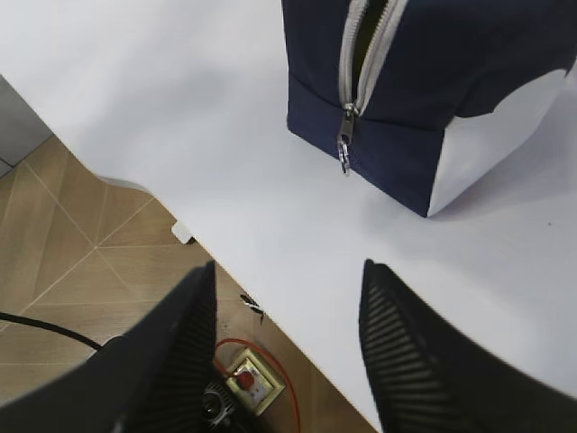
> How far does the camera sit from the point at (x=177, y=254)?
125 centimeters or so.
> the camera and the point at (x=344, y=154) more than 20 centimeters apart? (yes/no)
Yes
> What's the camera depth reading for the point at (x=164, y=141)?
The camera is 40 centimeters from the point at (x=164, y=141).
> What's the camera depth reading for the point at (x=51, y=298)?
I'd estimate 124 centimeters.
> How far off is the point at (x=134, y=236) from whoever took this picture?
About 129 centimeters from the camera.
